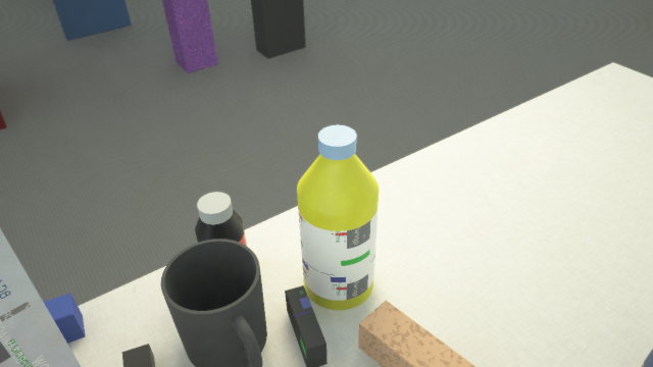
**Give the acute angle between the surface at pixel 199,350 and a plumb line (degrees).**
2°

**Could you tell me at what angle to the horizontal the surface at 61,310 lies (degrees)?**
0°

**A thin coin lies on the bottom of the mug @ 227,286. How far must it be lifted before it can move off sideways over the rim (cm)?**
8.4 cm

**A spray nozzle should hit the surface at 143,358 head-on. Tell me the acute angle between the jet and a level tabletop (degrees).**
90°

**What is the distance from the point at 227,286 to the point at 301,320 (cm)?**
8.1 cm

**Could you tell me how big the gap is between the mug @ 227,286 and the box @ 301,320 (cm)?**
2.1 cm

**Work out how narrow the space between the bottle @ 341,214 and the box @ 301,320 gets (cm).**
0.9 cm

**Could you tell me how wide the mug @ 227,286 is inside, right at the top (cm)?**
7.2 cm

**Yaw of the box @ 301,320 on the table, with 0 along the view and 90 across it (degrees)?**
18°

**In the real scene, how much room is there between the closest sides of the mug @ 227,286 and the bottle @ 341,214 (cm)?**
4.6 cm

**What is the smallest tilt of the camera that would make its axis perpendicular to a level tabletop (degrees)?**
51°

